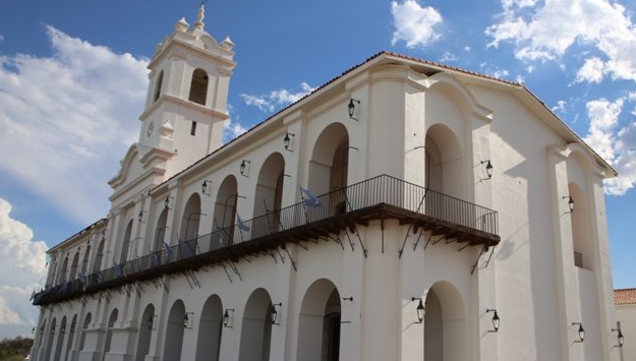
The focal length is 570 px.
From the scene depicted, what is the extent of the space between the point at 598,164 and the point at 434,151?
322 inches

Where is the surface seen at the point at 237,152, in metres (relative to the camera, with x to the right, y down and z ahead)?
(-2.87, -1.02, 20.41)

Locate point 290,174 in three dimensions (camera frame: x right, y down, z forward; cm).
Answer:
(-79, -18, 1647)

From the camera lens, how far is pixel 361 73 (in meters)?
14.6

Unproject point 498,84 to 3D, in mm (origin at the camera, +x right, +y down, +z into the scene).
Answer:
(5630, -2991, 17525)

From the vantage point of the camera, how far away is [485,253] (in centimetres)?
1499

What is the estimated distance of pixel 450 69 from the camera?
15.8 m

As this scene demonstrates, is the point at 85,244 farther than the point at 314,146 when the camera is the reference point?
Yes

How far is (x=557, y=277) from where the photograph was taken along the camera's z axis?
17.5 meters

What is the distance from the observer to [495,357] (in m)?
14.2

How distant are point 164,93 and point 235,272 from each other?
15270 millimetres

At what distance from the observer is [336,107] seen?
1567 cm

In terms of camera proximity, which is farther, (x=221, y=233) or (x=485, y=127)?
(x=221, y=233)

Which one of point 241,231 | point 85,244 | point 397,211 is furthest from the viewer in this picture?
point 85,244

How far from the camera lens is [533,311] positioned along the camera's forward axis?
16.3 metres

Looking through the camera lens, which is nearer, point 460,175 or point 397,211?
point 397,211

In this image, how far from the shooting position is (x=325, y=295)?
49.3ft

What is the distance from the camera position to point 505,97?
1819 cm

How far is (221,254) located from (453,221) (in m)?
7.48

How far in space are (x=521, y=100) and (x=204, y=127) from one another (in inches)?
699

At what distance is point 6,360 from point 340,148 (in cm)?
3786

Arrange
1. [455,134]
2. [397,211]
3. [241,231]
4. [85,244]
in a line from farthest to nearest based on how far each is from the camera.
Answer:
[85,244] > [241,231] > [455,134] > [397,211]

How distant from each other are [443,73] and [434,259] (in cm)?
512
